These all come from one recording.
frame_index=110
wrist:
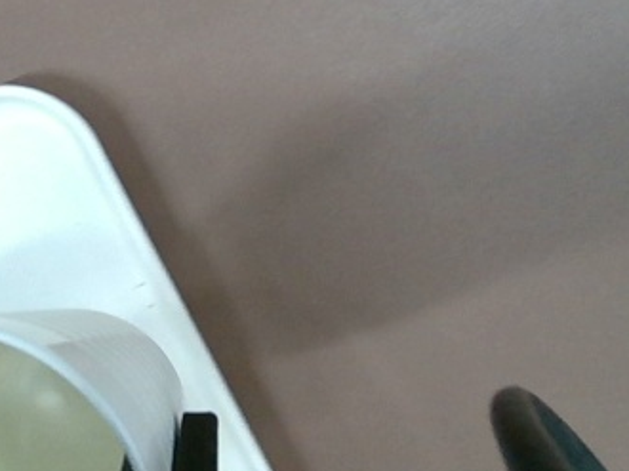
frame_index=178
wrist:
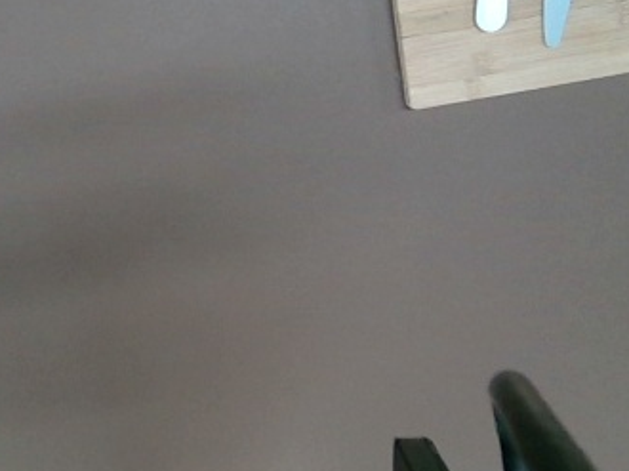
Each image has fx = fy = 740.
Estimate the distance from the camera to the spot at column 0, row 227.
approx. 57 cm
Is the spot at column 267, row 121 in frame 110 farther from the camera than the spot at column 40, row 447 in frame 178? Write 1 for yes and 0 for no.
0
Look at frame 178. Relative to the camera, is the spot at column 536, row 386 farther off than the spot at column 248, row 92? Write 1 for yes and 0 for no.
1
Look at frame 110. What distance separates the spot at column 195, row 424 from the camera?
approx. 15 cm
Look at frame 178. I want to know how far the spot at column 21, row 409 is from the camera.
approx. 62 cm
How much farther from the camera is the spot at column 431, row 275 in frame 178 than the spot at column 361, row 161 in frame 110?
37 cm
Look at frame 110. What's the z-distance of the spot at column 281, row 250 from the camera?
approx. 26 cm
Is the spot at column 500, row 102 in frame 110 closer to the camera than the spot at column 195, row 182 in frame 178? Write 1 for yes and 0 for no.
1
